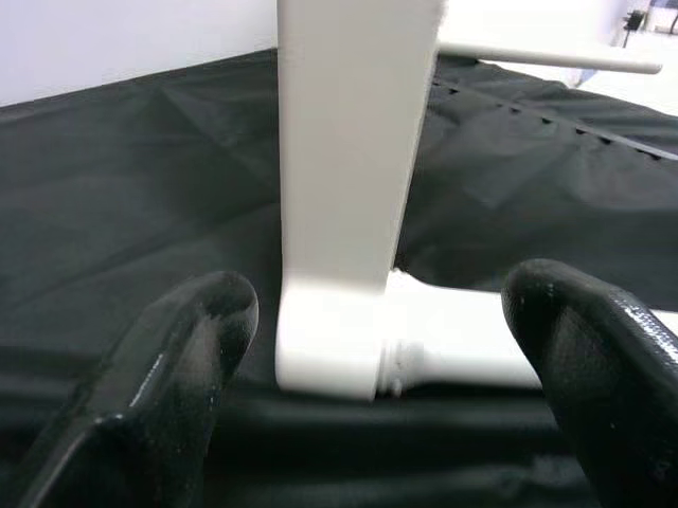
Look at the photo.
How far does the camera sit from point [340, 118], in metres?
The depth is 0.114 m.
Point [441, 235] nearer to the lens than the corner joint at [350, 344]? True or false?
false
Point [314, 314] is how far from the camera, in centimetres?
I'd estimate 14.8 cm.
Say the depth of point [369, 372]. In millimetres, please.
Around 155 mm.
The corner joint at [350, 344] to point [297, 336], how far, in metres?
The distance is about 0.019 m.
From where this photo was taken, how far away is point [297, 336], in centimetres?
Point [297, 336] sits about 14.8 cm away.
